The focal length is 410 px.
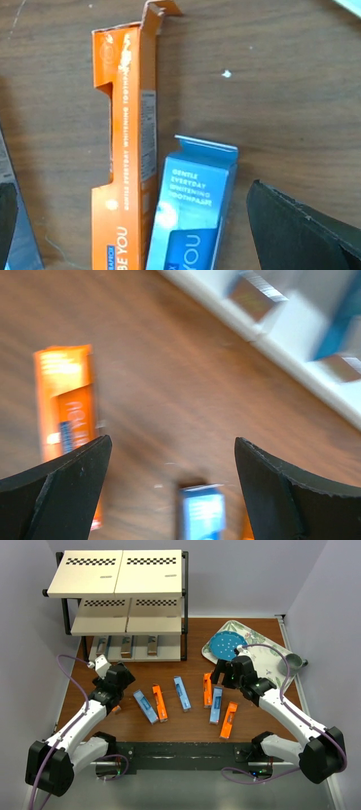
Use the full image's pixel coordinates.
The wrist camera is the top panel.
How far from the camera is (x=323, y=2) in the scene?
23.8 cm

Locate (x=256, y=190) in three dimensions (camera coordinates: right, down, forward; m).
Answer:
(0.026, 0.019, 0.143)

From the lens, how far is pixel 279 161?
0.822 feet

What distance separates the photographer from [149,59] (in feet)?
0.807

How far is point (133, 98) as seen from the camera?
22.9cm

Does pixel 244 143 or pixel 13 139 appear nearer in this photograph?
pixel 244 143

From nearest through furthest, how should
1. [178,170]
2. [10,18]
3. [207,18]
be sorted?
[178,170], [207,18], [10,18]

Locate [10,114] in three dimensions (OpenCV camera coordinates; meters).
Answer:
(-0.129, -0.016, 0.296)

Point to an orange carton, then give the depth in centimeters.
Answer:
(125,166), 23.5 centimeters

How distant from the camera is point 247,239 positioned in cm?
25.9

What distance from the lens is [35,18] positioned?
11.20 inches

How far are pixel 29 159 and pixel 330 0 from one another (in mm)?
226

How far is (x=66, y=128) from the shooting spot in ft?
0.935

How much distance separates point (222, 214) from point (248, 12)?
0.395 feet

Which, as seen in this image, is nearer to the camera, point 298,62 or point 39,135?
point 298,62

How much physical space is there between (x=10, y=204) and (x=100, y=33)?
0.424 feet

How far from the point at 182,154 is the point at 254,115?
5.1cm

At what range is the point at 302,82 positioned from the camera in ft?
0.800
